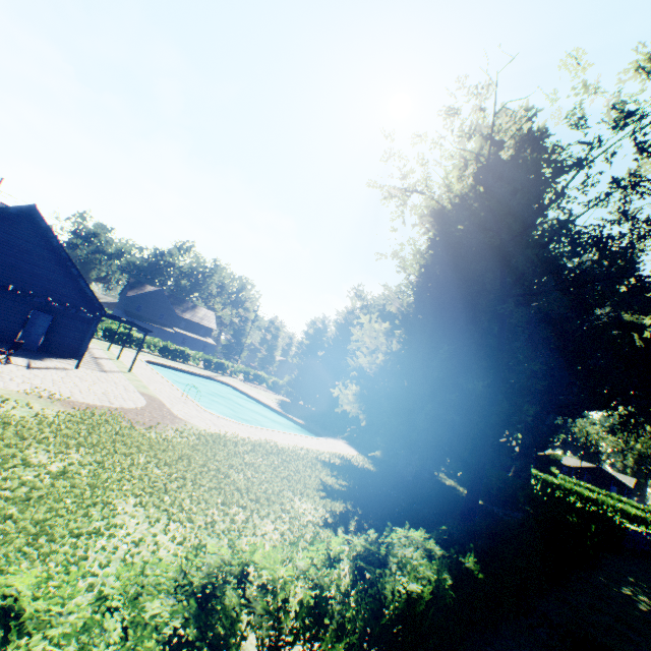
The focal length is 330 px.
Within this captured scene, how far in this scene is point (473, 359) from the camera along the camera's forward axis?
17.0 m

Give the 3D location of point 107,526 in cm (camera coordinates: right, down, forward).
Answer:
(-412, 380, 615)

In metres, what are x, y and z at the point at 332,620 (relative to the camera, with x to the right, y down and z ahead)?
(0.07, 3.15, 3.47)

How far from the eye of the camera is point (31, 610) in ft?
7.83

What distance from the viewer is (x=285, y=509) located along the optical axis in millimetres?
9641

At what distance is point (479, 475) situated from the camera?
1559 cm

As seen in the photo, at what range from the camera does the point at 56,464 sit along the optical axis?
7.76 meters

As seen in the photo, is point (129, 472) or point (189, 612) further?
point (129, 472)

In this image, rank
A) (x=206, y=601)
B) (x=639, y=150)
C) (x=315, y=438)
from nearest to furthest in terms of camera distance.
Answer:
(x=206, y=601), (x=639, y=150), (x=315, y=438)

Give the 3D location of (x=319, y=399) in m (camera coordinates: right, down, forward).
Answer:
(-0.66, 8.71, 38.44)

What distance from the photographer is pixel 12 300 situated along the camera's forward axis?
1850 centimetres

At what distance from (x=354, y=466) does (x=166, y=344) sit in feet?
108

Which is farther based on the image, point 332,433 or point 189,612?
point 332,433

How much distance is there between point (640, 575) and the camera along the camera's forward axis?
16734 mm

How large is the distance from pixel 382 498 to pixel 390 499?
65 cm

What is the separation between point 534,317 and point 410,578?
34883mm

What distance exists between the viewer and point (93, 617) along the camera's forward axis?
227 centimetres

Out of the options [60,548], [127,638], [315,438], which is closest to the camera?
[127,638]

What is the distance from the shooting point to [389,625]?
451 centimetres

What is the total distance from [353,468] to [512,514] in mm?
11554

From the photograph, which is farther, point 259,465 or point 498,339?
point 498,339

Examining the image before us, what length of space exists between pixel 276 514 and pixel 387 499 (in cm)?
687

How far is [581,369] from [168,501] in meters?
38.5
